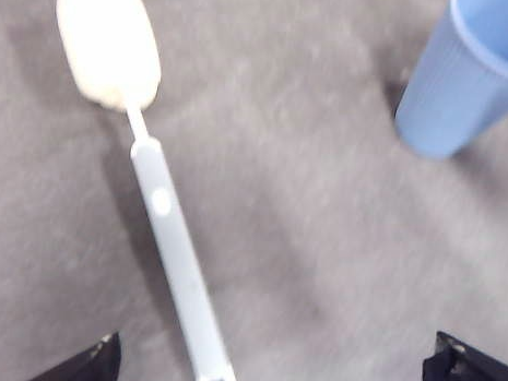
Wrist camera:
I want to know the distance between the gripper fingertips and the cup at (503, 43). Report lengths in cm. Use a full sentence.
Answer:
From the fingertips, the distance to the cup at (503, 43) comes to 30 cm.
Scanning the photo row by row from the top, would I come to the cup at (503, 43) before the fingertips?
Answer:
Yes.
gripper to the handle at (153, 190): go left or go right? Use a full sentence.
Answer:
To bring the tool in line with the handle at (153, 190), nudge it left.
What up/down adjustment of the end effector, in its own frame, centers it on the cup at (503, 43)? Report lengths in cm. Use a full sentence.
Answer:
The TCP, moving up or down in gripper coordinates to center on the cup at (503, 43), needs to go 9 cm up.
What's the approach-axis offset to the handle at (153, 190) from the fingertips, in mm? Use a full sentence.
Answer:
Along where the gripper points, the separation between its tips and the handle at (153, 190) is 178 mm.
